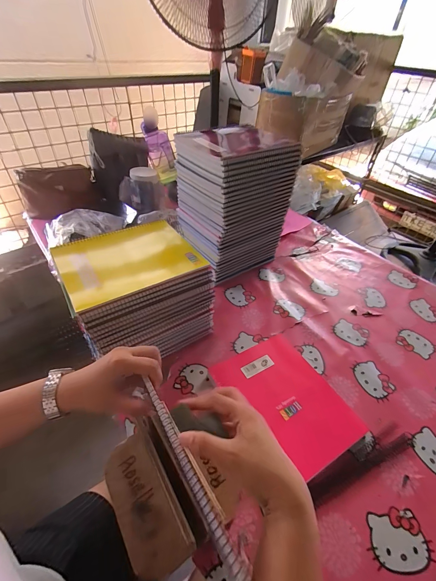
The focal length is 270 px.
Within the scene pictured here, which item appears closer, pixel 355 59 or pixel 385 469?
pixel 385 469

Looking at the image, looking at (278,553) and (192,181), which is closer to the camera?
(278,553)

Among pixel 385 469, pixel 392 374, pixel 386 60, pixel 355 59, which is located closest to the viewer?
pixel 385 469

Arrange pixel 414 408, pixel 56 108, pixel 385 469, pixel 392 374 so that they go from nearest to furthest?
pixel 385 469 < pixel 414 408 < pixel 392 374 < pixel 56 108

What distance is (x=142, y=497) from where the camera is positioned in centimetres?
41.1

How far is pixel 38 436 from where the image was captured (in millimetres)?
1025

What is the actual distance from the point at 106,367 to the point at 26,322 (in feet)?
3.504

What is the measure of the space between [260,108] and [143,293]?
1.020 meters

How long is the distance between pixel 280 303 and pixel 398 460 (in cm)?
40.1

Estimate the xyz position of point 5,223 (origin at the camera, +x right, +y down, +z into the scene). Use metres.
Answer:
(-0.790, -0.248, 1.003)

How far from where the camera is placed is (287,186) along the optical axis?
709 millimetres

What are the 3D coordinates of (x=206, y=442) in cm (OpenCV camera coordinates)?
(-1.1, 15.6, 27.7)

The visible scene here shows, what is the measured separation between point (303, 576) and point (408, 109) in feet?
6.382

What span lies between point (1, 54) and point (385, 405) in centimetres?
253.0

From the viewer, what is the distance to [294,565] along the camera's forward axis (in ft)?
0.732

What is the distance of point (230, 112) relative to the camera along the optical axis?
48.65 inches

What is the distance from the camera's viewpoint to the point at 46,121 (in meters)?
0.905

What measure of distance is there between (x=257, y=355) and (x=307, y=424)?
6.47 inches

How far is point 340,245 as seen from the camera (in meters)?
0.960

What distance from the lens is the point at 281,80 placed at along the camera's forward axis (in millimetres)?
1025

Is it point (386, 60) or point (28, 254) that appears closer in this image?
point (28, 254)

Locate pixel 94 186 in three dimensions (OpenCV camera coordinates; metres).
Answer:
(-0.460, -0.387, 1.003)

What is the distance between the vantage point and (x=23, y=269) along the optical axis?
1.082 meters
